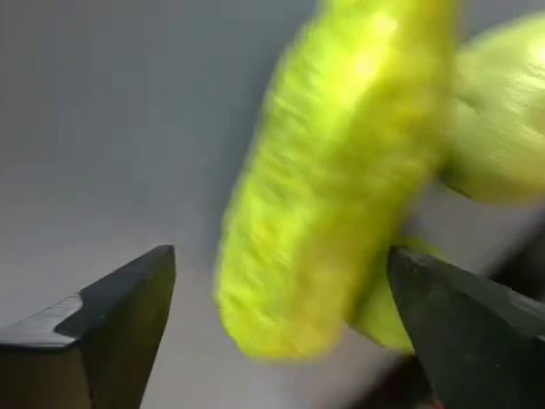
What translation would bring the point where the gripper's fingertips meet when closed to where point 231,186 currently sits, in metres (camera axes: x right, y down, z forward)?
(-0.020, -0.025, 0.013)

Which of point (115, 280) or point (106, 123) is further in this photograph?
point (106, 123)

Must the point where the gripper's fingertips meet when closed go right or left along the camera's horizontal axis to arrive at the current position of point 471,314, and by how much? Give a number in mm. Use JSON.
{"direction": "right", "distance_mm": 33}

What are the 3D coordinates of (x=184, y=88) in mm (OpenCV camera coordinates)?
(-25, -32, 101)

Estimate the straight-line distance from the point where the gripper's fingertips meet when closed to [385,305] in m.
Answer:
0.042

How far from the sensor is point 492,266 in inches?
7.68

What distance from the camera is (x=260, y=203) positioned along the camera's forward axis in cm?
9.6

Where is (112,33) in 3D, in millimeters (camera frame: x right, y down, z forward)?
(-40, -42, 89)

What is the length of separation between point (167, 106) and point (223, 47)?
0.022 m

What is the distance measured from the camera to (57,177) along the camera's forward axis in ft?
0.337

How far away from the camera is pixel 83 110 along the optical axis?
3.78 inches

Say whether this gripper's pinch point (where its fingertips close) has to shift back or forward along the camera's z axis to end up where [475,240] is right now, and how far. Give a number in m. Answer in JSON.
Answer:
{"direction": "forward", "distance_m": 0.070}

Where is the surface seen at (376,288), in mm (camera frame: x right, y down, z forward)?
(35, 29, 127)

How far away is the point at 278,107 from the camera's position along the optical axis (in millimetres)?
89

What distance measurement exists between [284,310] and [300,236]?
0.078ft

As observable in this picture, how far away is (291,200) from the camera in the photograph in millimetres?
89

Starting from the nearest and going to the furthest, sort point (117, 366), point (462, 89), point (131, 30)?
point (117, 366)
point (131, 30)
point (462, 89)

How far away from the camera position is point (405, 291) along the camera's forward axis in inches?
3.84

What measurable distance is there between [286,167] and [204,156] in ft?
0.119

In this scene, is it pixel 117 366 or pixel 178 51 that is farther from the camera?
pixel 178 51

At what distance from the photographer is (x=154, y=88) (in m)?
0.099

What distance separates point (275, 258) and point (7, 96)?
79mm

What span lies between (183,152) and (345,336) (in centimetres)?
13.4

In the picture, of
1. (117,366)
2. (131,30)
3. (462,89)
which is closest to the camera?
(117,366)

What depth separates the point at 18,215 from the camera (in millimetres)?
105

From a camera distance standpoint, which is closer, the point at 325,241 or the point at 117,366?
the point at 117,366

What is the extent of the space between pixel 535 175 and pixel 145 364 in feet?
0.382
